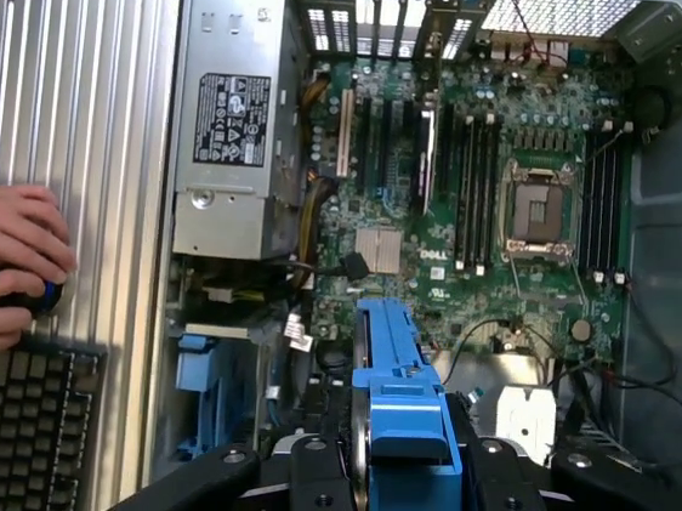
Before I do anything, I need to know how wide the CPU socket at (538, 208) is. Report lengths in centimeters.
roughly 7.8 cm
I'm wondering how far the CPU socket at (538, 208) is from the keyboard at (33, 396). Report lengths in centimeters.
roughly 53.4 cm
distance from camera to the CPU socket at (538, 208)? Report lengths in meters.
roughly 0.477 m
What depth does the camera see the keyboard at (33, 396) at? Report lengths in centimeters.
roughly 46.5 cm
